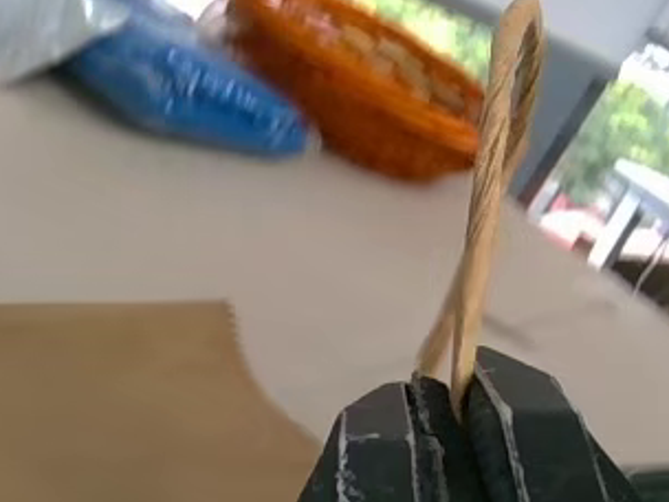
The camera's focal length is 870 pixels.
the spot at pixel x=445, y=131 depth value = 60.1 centimeters
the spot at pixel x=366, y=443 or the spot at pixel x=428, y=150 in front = the spot at pixel x=366, y=443
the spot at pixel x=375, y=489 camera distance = 6.6 centimeters
